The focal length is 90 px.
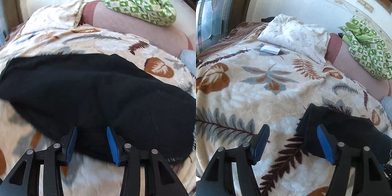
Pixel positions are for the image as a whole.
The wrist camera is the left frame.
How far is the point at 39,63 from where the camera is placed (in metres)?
0.17

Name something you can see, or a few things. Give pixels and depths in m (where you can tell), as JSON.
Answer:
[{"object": "white label", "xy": [195, 137]}, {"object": "leaf-patterned blanket", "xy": [108, 40], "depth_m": 0.301}, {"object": "black pants", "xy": [92, 93], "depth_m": 0.137}]

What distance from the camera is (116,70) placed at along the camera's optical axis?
0.18m

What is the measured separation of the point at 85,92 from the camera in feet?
0.45

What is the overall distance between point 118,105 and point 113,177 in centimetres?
10.3

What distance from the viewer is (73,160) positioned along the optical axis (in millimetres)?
98

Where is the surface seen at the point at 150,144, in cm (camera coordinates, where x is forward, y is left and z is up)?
(10.7, -7.8, -6.6)

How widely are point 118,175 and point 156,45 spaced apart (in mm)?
612

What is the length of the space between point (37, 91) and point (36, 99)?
15 millimetres

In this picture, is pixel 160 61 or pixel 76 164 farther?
pixel 160 61

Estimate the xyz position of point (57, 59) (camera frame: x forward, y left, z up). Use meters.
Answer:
(0.184, 0.092, 0.089)

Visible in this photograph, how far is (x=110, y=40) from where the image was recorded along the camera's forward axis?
306 mm

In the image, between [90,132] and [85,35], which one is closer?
[90,132]

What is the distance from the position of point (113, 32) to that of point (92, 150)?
1.668ft

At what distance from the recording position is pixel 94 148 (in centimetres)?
10.5

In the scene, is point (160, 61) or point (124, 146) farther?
point (160, 61)

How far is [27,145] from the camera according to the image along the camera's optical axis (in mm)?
96

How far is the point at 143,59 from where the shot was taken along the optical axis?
0.25m
